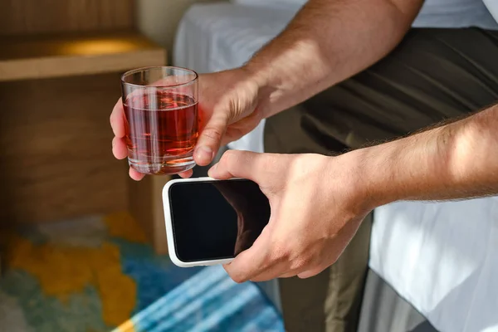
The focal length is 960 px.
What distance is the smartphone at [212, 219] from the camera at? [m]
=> 0.842
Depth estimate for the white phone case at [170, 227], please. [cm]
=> 82.1
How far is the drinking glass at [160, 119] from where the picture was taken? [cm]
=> 79.9
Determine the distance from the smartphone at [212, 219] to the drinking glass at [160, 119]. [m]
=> 0.105
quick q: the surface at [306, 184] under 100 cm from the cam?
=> Yes.
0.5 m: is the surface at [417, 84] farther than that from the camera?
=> Yes.
